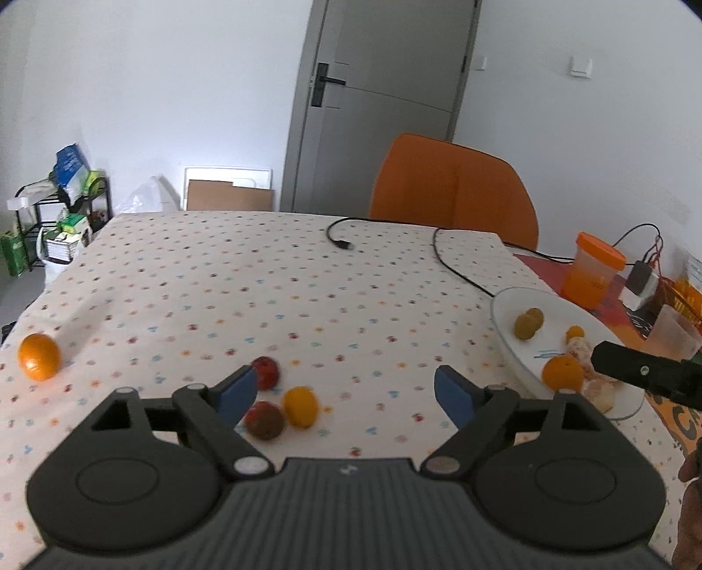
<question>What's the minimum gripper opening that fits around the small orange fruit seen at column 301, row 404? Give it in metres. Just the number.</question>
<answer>0.023</answer>
